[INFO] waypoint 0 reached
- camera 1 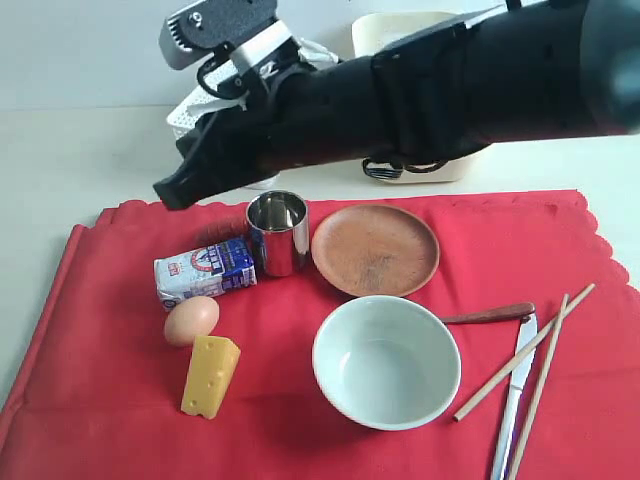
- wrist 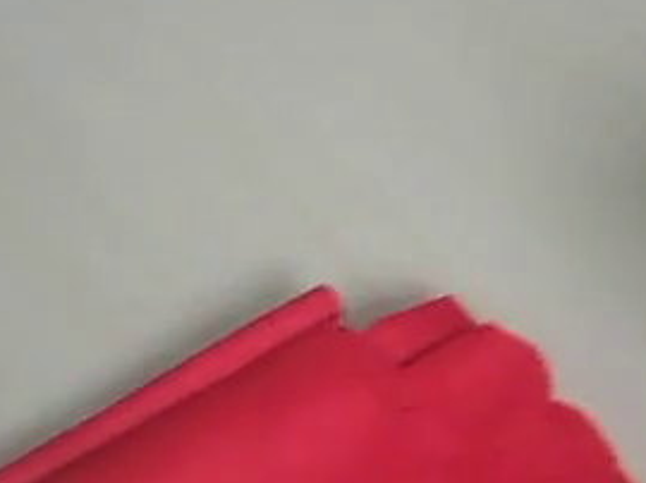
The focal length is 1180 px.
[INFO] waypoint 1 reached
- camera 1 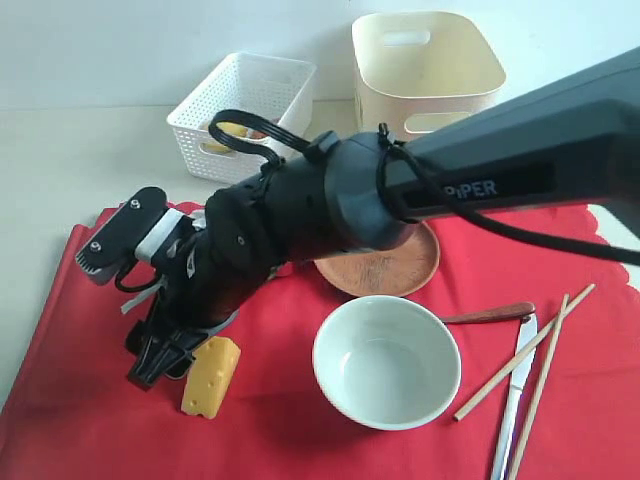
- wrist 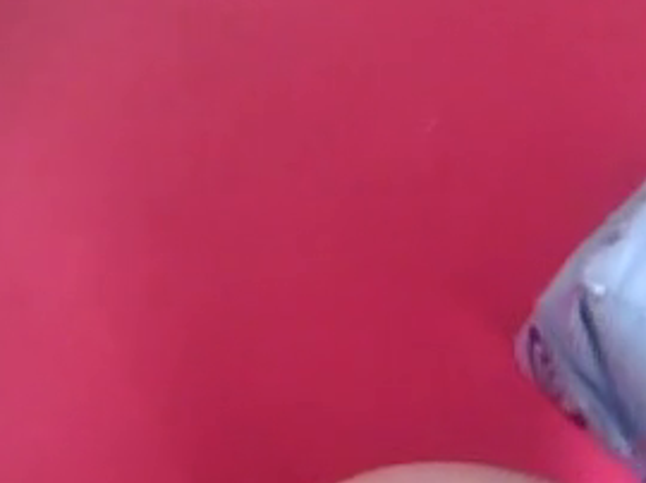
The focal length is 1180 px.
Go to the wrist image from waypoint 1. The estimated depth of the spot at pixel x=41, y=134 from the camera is 6.8 in.
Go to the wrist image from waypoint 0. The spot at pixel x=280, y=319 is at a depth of 15.6 in.
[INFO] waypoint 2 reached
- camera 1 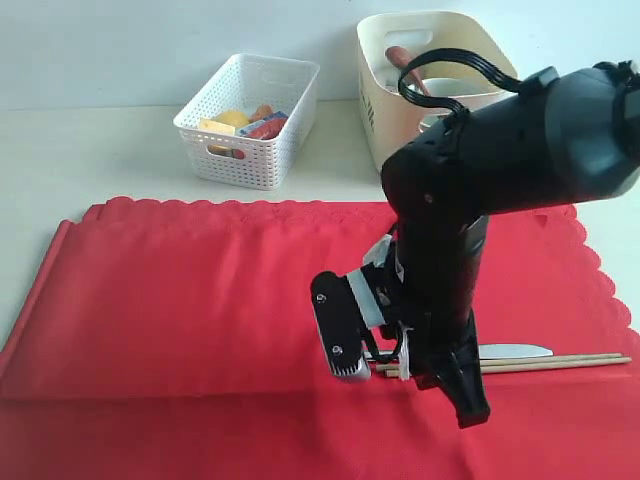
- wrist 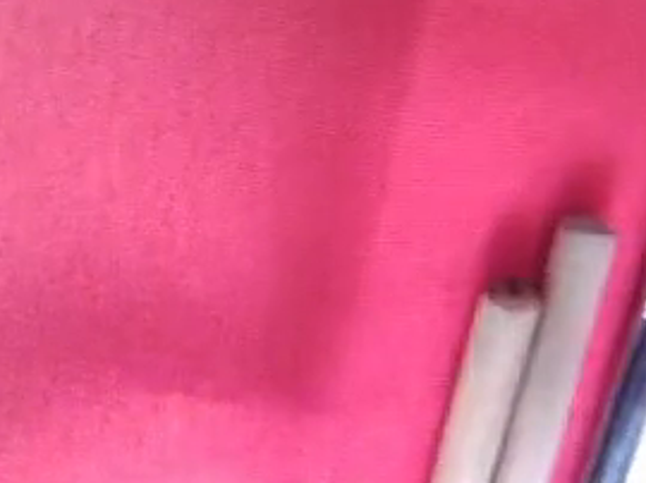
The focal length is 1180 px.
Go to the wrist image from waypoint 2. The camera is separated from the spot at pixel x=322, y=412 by 5.2 in.
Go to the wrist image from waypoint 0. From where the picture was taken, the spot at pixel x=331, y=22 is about 21.3 in away.
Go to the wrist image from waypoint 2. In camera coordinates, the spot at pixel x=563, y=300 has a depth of 4.8 in.
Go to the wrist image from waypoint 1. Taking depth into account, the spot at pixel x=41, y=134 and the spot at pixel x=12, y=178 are 0.3 in apart.
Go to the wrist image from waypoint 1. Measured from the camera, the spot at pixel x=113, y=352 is 6.5 in away.
